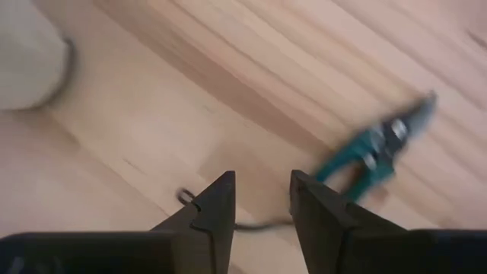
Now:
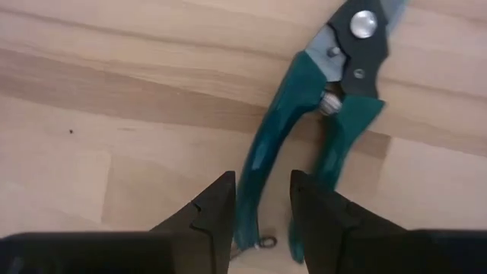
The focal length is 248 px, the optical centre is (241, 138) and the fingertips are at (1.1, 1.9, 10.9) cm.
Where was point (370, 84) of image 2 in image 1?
[393, 160]
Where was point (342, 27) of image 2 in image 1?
[388, 125]
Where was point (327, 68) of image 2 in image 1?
[374, 142]
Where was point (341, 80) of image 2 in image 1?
[379, 153]
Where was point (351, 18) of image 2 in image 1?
[392, 121]
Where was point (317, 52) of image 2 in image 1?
[372, 132]
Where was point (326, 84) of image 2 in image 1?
[371, 150]
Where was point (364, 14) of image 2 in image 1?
[400, 123]
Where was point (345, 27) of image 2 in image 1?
[388, 125]
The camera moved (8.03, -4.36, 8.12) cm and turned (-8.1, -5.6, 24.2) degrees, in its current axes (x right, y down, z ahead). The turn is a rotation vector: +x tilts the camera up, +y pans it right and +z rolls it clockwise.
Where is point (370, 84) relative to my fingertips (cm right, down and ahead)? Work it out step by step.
Match in image 1: (393, 160)
Lens distortion: small
Without the rotation = (393, 160) rotated by (8.1, 5.6, -24.2) degrees = (418, 51)
Shift in x = 418 - 370 = 48 px
Pixels from centre = 418 - 241 = 177 px
Depth = (focal length * move right - pixels from centre * move ahead) / shift = (248 * 8.03 - 177 * 8.12) / 48 = (1991.44 - 1437.24) / 48 = 554.2 / 48 = 11.5 cm
Right of the camera = (x - centre x) * depth / focal length = (370 - 241) * 11.5 / 248 = 6.0 cm
Down from the camera = (y - centre y) * depth / focal length = (84 - 138) * 11.5 / 248 = -2.5 cm
From the fingertips = (right, down, depth) - fingertips = (6.0, -2.5, 11.5) - (1.1, 1.9, 10.9) = (4.9, -4.4, 0.6) cm
Is that point where the fingertips would close? no
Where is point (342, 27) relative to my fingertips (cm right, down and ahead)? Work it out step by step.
Match in image 1: (388, 125)
Lens distortion: small
Without the rotation = (388, 125) rotated by (8.1, 5.6, -24.2) degrees = (400, 17)
Shift in x = 400 - 342 = 58 px
Pixels from centre = 400 - 241 = 159 px
Depth = (focal length * move right - pixels from centre * move ahead) / shift = (248 * 8.03 - 159 * 8.12) / 58 = (1991.44 - 1291.08) / 58 = 700.36 / 58 = 12.1 cm
Right of the camera = (x - centre x) * depth / focal length = (342 - 241) * 12.1 / 248 = 4.9 cm
Down from the camera = (y - centre y) * depth / focal length = (27 - 138) * 12.1 / 248 = -5.4 cm
From the fingertips = (right, down, depth) - fingertips = (4.9, -5.4, 12.1) - (1.1, 1.9, 10.9) = (3.8, -7.3, 1.2) cm
Is that point where the fingertips would close? no
